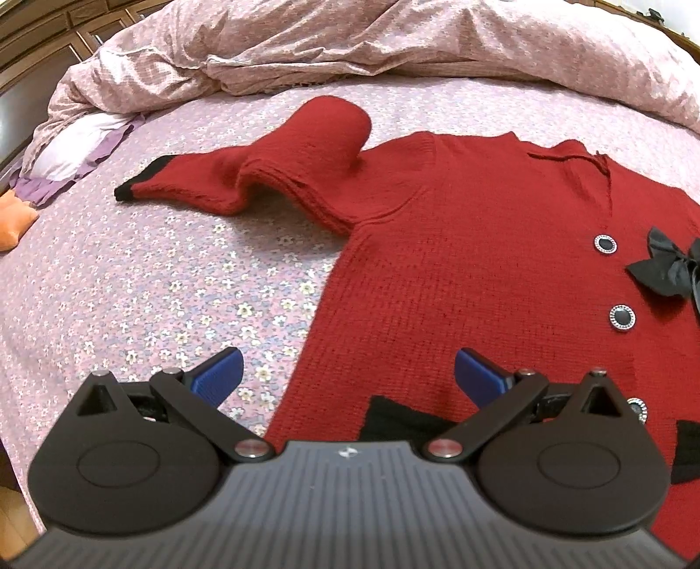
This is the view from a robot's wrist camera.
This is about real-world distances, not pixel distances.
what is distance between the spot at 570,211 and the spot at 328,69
44.6 cm
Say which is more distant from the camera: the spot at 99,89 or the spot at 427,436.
the spot at 99,89
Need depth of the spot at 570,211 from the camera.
25.1 cm
